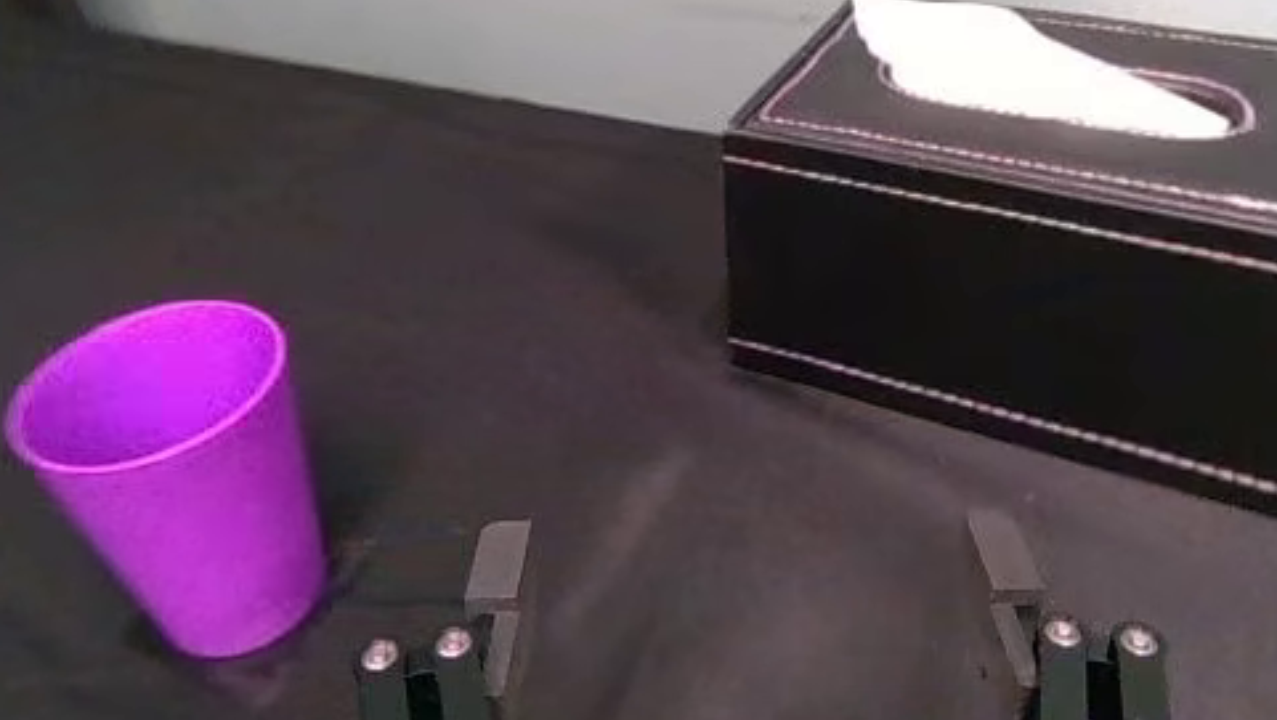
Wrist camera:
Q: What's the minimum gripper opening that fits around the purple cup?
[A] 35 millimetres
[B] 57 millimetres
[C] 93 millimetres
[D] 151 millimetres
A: [B] 57 millimetres
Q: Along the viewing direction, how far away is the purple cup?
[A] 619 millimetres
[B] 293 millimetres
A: [B] 293 millimetres
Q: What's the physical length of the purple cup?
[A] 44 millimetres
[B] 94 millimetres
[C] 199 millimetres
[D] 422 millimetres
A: [B] 94 millimetres
